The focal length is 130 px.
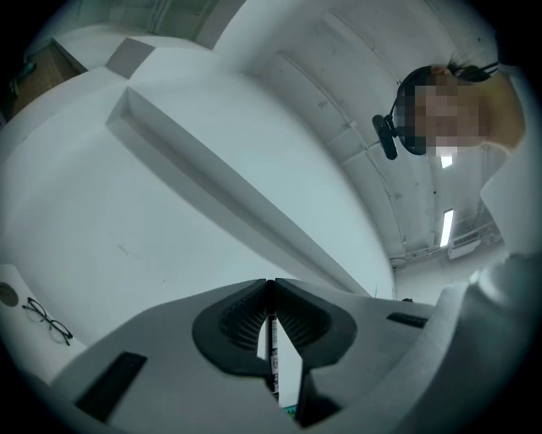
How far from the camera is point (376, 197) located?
191.7 cm

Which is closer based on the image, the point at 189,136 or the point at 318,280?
the point at 189,136

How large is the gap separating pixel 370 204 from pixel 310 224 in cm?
220.8

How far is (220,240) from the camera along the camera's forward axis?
0.510 meters

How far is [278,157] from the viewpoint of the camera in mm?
696

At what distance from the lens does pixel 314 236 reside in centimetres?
65.0

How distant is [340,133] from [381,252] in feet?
7.555

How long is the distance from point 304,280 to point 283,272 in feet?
0.599

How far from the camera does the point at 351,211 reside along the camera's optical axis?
128.3 centimetres

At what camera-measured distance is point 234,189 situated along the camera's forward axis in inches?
21.69

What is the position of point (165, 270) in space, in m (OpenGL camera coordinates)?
(-0.353, -0.181, -0.345)

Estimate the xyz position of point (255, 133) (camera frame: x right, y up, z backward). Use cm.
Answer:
(-8.2, 47.3, -64.4)

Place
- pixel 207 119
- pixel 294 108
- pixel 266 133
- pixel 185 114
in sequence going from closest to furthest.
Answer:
pixel 185 114 → pixel 207 119 → pixel 266 133 → pixel 294 108

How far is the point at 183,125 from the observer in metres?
0.380

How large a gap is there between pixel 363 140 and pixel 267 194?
190.9 cm

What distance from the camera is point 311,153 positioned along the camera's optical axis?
1092 mm

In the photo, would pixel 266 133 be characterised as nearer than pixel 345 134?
Yes
